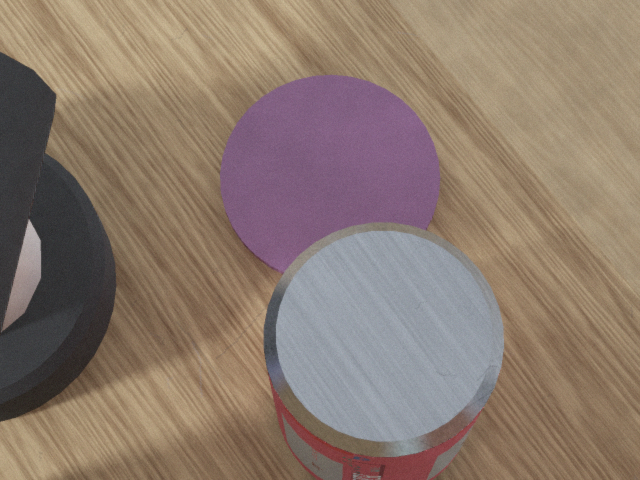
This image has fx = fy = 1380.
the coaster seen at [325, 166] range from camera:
0.55 meters
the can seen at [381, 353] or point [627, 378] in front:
the can seen at [381, 353]
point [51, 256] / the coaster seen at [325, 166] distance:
0.11 meters
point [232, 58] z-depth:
0.57 meters
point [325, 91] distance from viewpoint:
0.56 meters
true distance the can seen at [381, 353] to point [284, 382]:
0.03 meters
